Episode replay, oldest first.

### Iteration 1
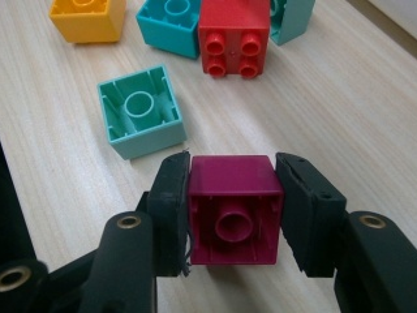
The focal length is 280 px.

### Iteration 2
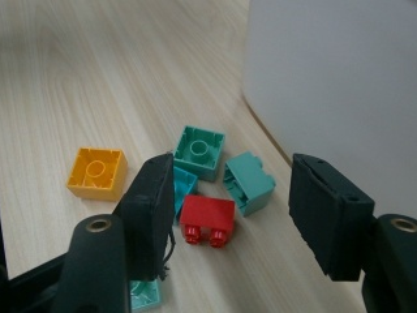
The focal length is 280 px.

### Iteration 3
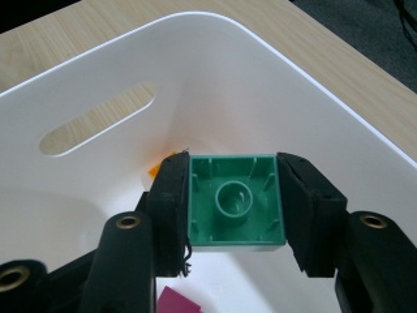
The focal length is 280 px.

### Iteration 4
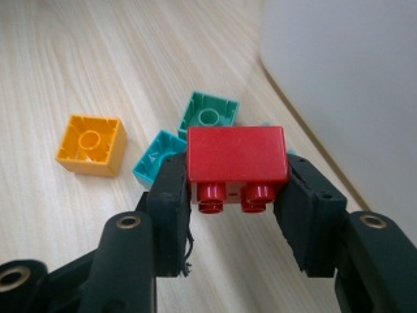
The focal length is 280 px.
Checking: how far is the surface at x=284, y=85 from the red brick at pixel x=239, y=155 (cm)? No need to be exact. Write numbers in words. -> Twelve centimetres.
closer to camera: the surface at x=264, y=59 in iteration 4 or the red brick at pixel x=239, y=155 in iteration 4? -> The red brick at pixel x=239, y=155 in iteration 4.
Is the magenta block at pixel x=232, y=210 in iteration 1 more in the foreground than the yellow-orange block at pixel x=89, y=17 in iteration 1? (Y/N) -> Y.
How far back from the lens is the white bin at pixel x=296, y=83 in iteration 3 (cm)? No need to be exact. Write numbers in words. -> Fifteen centimetres.
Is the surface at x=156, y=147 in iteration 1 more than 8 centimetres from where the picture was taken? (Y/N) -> Y.
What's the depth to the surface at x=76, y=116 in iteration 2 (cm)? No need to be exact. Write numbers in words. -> Twenty-five centimetres.
